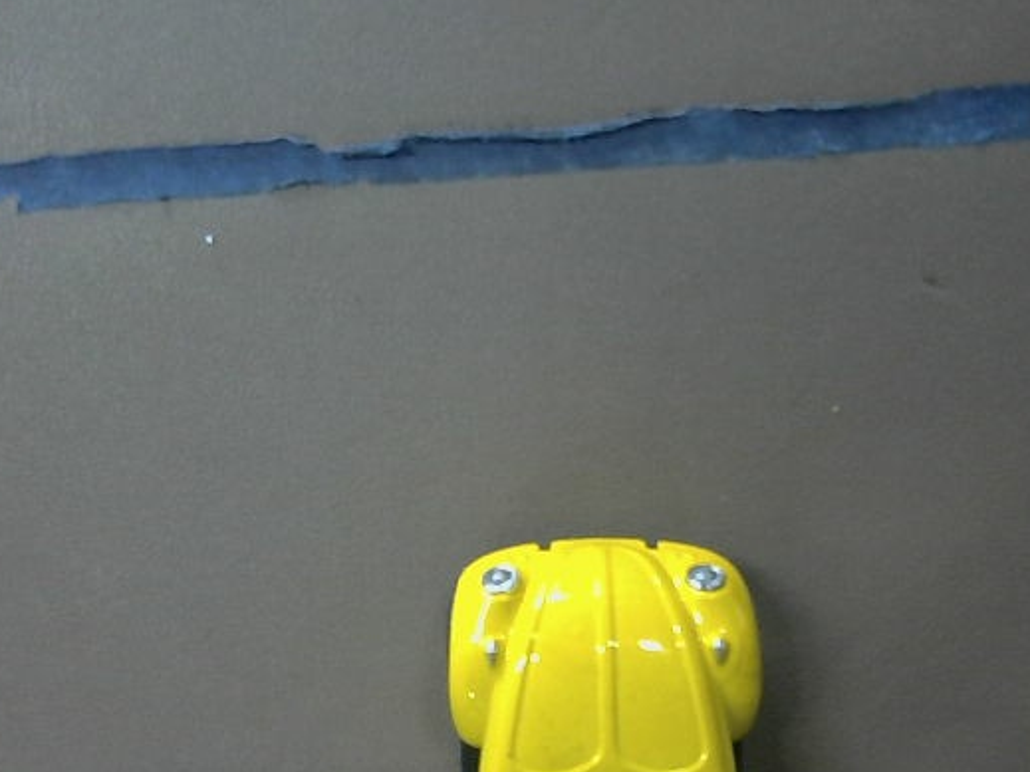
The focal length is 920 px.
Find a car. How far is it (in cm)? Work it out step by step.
Position in the image: (606, 655)
Opposite edges: (451, 706), (747, 731)
Apparent span = sqrt((747 - 451)**2 + (731 - 706)**2) = 297 px
Real span ~ 4.3 cm
Distance from the camera = focal length * real span / apparent span = 920 * 4.3 / 297 = 13.3 cm
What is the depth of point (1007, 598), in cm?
15.3
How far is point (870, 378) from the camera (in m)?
0.154
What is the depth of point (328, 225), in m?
0.159
